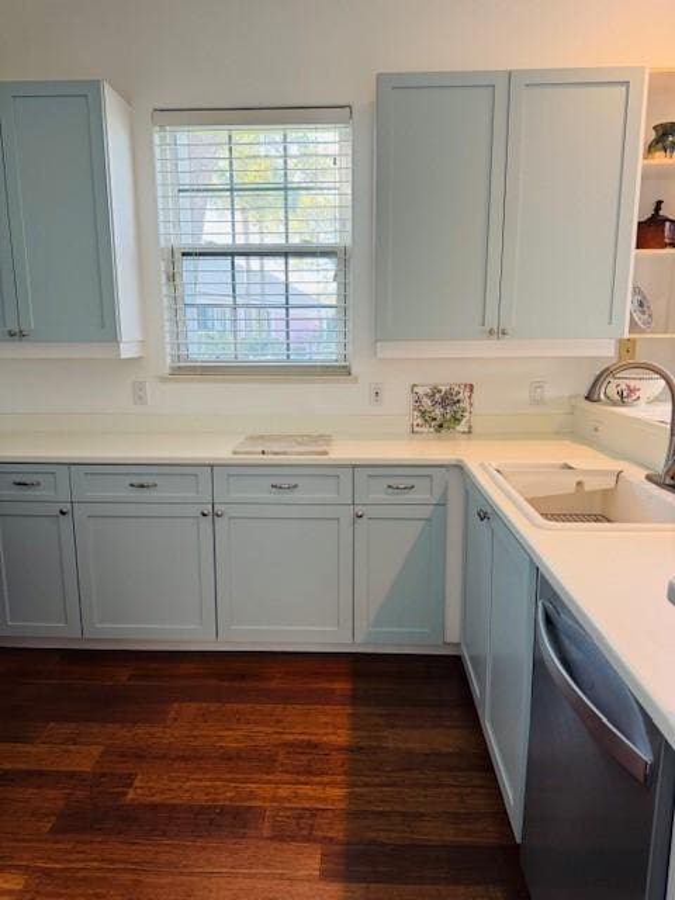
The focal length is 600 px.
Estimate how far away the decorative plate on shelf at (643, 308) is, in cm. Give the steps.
Edges: (639, 286), (639, 331)
Actual size ≈ 19.5 cm
Apparent size = 331 - 286 = 45 px
Depth = focal length · actual size / apparent size = 600 · 19.5 / 45 = 260.0 cm
